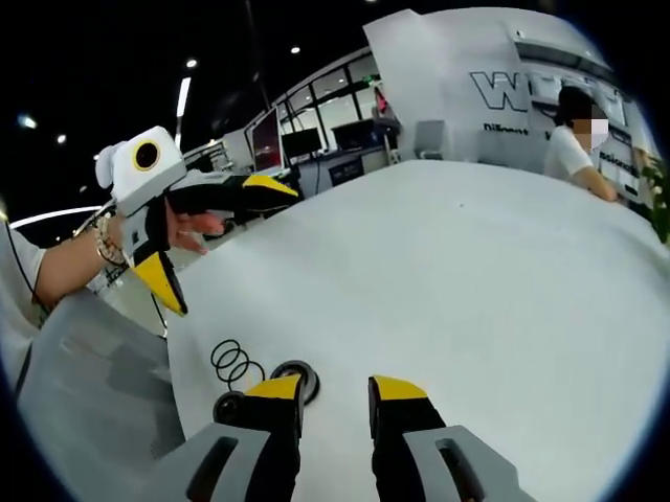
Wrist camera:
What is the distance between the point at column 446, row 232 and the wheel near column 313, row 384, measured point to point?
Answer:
approximately 0.30 m
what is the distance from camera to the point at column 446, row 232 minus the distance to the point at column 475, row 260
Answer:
approximately 0.07 m
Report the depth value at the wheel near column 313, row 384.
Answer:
approximately 0.16 m
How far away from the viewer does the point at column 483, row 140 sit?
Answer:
approximately 1.54 m
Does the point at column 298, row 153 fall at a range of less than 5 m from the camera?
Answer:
yes
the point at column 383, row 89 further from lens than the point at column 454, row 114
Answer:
yes
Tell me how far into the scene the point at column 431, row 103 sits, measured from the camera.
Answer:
approximately 1.61 m
